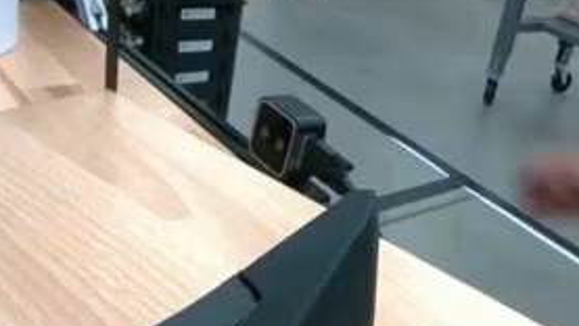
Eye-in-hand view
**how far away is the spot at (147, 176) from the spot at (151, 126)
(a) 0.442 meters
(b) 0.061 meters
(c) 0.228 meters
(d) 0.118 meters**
b

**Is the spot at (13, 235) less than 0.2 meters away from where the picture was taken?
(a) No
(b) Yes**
a

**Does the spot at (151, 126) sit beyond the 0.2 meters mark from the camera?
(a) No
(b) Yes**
b

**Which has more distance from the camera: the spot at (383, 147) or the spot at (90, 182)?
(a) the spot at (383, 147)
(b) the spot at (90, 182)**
a

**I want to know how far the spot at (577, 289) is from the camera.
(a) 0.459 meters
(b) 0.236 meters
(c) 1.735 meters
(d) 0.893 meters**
c

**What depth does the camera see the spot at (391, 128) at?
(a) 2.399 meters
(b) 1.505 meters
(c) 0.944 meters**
a

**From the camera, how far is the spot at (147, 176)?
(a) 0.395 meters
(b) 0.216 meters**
a

